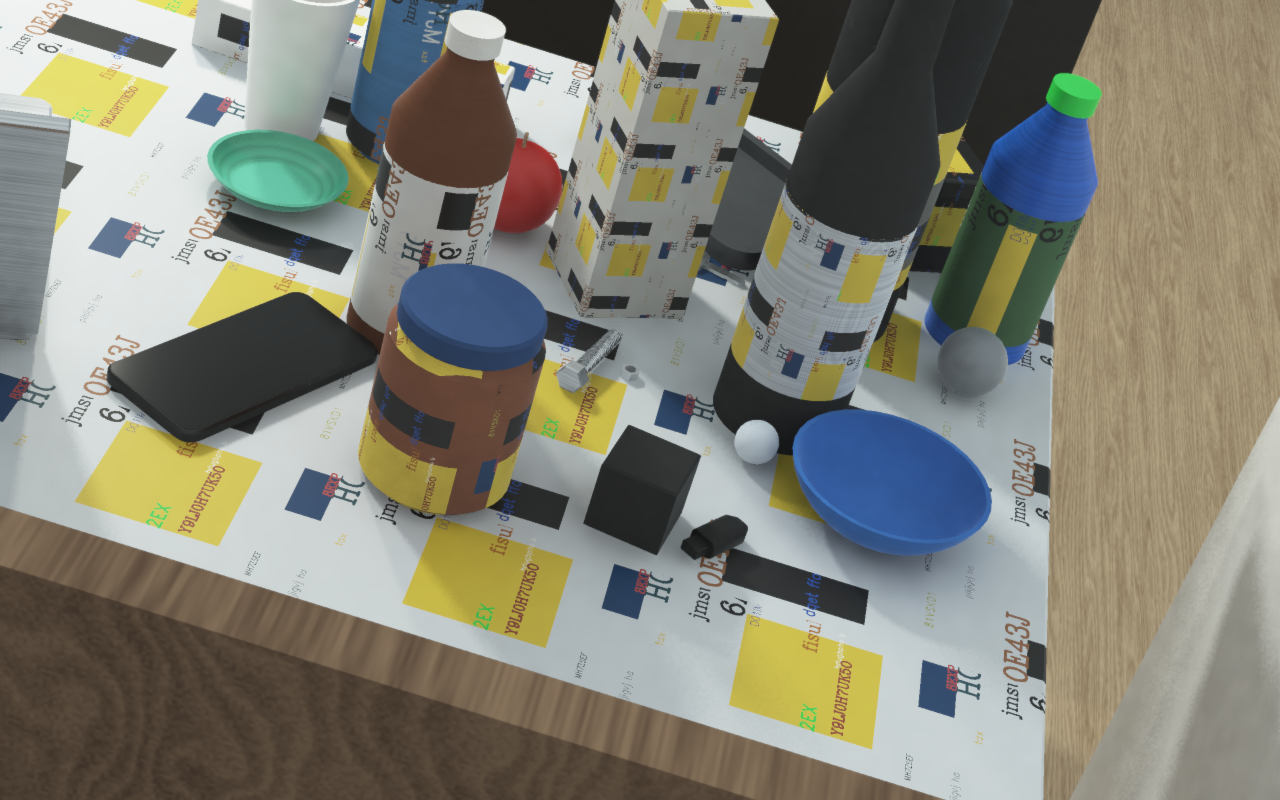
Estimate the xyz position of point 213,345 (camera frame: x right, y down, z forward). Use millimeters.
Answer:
(-231, -30, 1219)

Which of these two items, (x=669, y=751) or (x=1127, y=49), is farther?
(x=1127, y=49)

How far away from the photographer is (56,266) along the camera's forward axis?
1.25m

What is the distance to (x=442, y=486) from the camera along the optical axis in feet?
3.76

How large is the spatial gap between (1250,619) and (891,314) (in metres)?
0.38

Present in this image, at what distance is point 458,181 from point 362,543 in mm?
204

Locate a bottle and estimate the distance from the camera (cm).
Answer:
[437, 172], 119.4 cm

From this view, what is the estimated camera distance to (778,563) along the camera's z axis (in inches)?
47.48

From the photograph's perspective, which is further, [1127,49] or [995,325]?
[1127,49]

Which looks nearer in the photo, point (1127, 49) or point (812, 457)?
point (812, 457)

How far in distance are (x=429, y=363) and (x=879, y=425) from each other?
0.986ft

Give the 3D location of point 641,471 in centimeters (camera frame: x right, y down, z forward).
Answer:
(0.1, 3.7, 116.8)

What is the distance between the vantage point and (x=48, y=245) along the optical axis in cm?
110.0

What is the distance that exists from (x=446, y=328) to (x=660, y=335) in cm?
26.9

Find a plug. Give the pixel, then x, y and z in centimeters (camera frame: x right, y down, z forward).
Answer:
(715, 537), at (4.0, 7.3, 119.1)

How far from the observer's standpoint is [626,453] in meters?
1.18

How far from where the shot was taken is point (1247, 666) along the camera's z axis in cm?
155.6

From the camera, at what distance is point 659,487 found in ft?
3.81

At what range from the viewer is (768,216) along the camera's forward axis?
1495 mm
